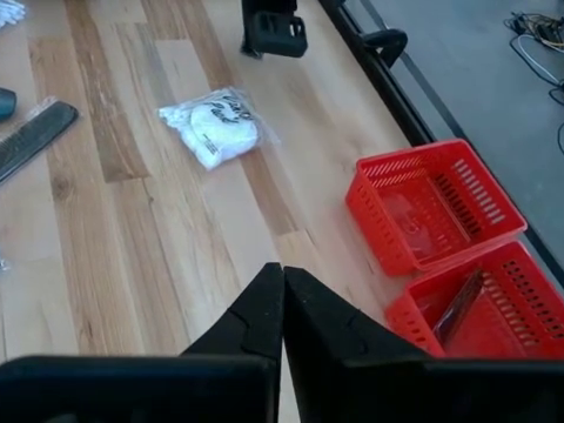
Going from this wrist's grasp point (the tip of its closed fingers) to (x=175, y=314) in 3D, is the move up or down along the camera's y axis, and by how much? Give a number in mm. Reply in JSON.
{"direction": "down", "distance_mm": 61}

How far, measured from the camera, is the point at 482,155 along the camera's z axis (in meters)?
2.132

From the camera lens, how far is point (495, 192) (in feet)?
1.361

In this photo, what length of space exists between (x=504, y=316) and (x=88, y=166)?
425 mm

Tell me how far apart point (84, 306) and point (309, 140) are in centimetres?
28.4

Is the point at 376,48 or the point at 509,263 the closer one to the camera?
the point at 509,263

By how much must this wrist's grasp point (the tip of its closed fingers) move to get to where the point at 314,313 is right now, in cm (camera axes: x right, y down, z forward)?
(0.6, 0.1, -3.4)

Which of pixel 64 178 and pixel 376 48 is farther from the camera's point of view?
pixel 376 48

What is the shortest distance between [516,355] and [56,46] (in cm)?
55.2

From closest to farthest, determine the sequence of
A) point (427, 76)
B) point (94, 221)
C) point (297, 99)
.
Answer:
point (94, 221), point (297, 99), point (427, 76)

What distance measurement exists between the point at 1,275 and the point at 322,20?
0.515 metres

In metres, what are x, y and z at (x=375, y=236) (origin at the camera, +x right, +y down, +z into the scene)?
(0.087, 0.024, 0.373)

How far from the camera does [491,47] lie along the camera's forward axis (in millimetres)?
2758

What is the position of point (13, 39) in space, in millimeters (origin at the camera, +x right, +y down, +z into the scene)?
(-274, -176, 365)

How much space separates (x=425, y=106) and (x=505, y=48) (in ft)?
3.772

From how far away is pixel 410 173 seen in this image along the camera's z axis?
0.437m

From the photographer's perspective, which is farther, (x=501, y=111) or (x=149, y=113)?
(x=501, y=111)

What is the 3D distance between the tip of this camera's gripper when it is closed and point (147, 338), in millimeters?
210

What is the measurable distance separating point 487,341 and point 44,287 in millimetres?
393

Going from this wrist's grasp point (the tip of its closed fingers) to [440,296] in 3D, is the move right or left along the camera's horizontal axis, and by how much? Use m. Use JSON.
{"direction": "right", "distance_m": 0.149}

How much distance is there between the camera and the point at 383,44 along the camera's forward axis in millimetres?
540

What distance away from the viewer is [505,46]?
283.1cm

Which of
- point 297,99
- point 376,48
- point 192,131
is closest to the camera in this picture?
point 192,131

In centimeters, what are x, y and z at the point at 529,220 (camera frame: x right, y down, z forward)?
(121.3, 4.4, 199.8)

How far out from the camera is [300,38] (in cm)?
38.8

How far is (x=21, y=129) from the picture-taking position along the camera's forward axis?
0.319 meters

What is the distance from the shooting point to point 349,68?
526 mm
